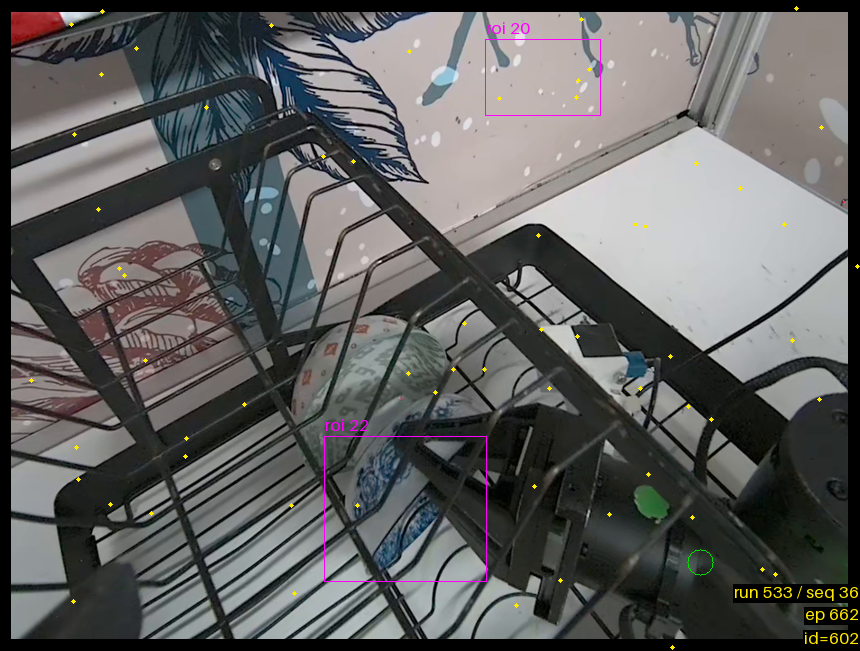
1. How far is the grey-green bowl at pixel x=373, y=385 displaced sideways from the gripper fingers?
0.7 inches to the left
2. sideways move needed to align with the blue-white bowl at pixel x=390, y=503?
0.3 inches to the left
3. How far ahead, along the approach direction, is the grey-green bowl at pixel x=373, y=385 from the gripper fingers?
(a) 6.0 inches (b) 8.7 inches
b
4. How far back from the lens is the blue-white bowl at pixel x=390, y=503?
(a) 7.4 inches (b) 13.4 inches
b
